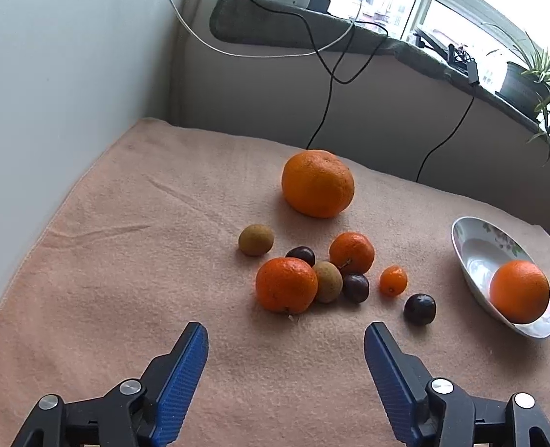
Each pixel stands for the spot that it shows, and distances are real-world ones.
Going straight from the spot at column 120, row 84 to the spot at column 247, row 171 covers 0.180 m.
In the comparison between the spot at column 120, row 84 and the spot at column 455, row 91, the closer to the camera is the spot at column 120, row 84.
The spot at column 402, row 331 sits 0.205 m from the camera.
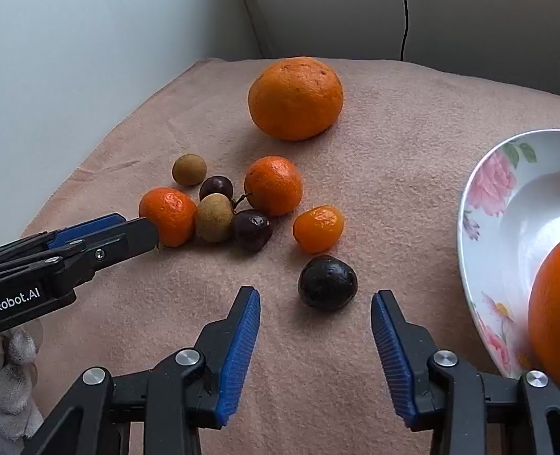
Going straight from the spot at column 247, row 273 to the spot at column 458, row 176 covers 0.141 m.
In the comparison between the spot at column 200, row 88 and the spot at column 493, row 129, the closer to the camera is the spot at column 493, row 129.
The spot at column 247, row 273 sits 0.178 m from the camera.
